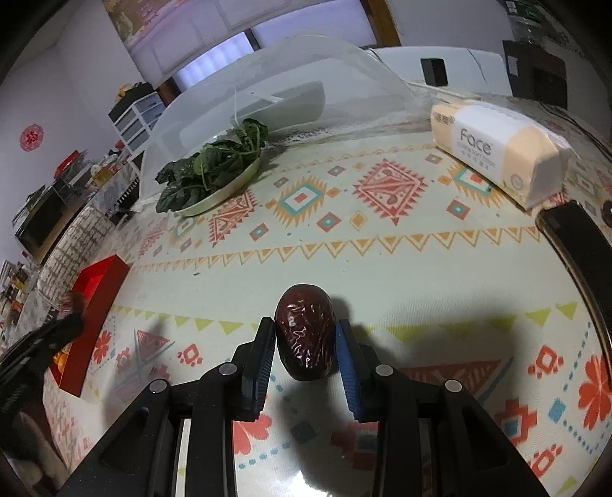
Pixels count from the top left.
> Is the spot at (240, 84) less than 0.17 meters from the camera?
nope
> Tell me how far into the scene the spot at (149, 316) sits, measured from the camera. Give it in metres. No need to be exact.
0.21
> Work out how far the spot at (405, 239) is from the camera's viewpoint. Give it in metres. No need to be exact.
0.16
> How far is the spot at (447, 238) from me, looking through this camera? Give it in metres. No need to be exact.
0.15
